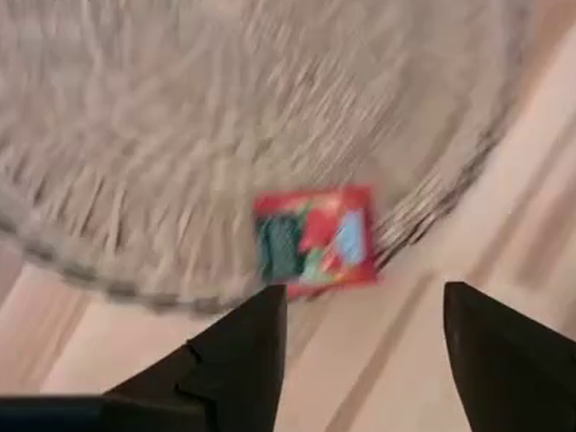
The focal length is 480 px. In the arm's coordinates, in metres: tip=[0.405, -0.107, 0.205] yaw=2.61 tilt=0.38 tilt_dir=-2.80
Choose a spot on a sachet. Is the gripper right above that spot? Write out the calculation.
Sachet: at (315, 238)
Where the gripper would land: (265, 238)
Offset right in the picture ≈ 0.031 m
Offset up in the picture ≈ 0.000 m
Picture right, in the arm's axes = (cos(yaw), sin(yaw)) = (cos(2.61), sin(2.61)) = (-0.862, 0.507)
Picture up, in the arm's axes = (-sin(yaw), cos(yaw)) = (-0.507, -0.862)
Move = offset right × picture right + offset up × picture up = 0.031 × (-0.862, 0.507) + 0.000 × (-0.507, -0.862) = (-0.027, 0.016) m
Goal = tip + move = (0.405, -0.107) + (-0.027, 0.016) = (0.378, -0.091) m
Distance to move = √((-0.027)² + 0.016²) = 0.031 m
Lined up (within 0.02 m)? 0.031 ≥ 0.02, so no
